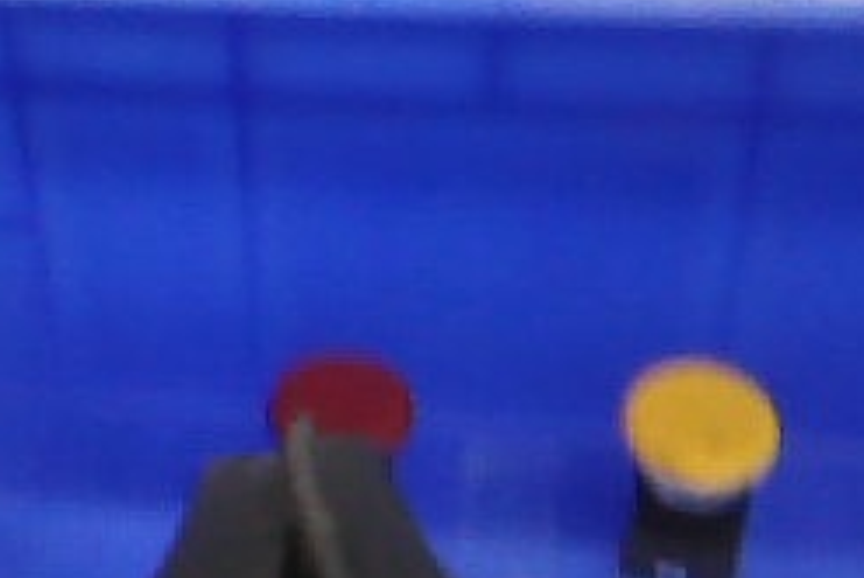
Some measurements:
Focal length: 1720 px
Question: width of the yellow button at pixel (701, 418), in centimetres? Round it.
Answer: 4cm

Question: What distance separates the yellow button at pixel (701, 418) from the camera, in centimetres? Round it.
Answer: 44cm

